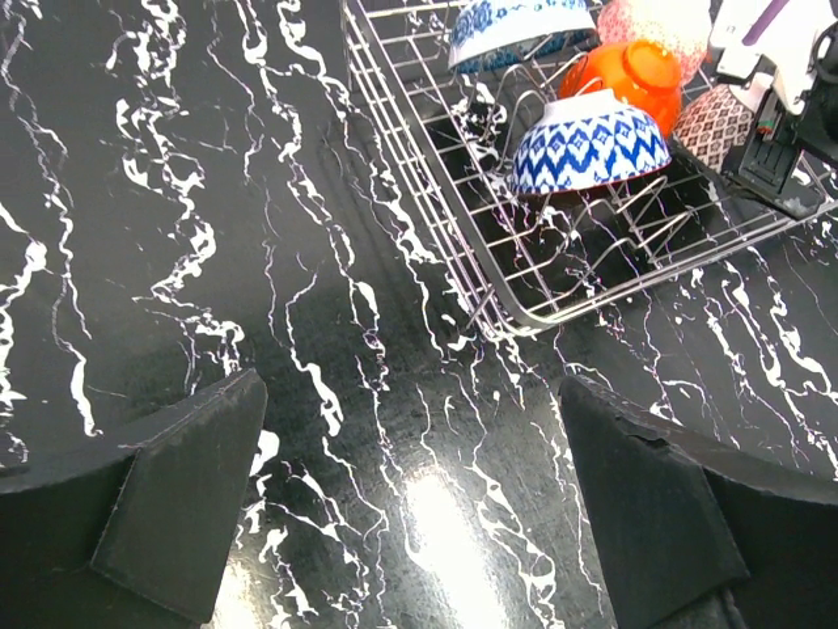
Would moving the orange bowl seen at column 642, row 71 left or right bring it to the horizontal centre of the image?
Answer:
left
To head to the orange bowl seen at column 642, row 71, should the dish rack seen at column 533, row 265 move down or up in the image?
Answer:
up
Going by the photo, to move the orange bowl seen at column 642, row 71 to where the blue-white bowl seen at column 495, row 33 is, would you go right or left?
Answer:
left
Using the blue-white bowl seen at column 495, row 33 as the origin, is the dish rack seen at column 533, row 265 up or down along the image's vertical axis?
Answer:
down
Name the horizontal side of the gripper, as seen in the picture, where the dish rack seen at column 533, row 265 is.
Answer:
right
